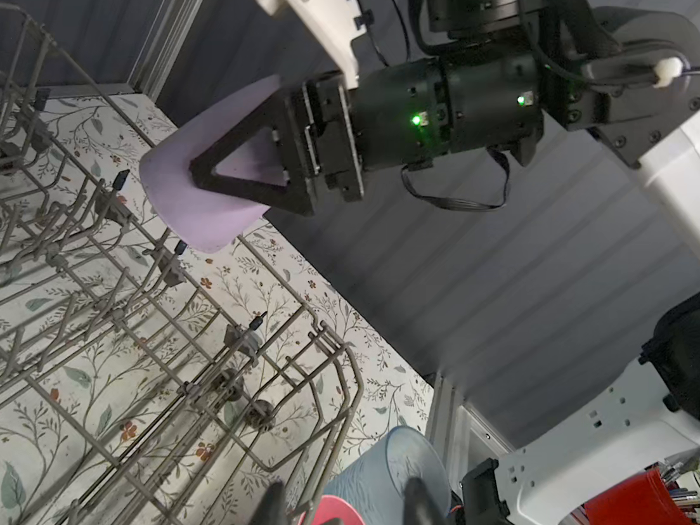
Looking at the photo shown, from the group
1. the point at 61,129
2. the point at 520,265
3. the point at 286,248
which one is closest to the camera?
the point at 61,129

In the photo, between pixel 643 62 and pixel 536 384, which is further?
pixel 536 384

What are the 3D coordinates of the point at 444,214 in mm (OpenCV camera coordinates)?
(153, -73, 694)

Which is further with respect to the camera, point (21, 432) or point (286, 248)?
point (286, 248)

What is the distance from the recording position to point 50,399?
1.075 ft

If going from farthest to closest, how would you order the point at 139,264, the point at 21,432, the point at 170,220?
the point at 139,264, the point at 21,432, the point at 170,220

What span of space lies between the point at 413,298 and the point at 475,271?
12.1 centimetres

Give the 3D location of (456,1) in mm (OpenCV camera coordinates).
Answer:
(56, -128, 222)

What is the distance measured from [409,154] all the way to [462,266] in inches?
19.21

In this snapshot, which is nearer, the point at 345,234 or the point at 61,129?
the point at 61,129

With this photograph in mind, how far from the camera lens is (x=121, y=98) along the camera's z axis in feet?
2.232

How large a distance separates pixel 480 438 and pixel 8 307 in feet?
2.324

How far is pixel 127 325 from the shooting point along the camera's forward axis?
1.478 ft

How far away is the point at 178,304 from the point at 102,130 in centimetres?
28.7

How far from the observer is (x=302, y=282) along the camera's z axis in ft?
2.302

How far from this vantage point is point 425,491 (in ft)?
0.292

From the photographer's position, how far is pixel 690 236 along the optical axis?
0.282 metres

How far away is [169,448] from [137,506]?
5.3 centimetres

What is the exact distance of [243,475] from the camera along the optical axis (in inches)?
17.08

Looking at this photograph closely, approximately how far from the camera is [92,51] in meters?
0.641

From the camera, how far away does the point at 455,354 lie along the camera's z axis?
30.77 inches

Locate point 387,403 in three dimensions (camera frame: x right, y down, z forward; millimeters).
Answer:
(58, 202, 656)

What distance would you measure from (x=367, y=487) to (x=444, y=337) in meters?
0.417
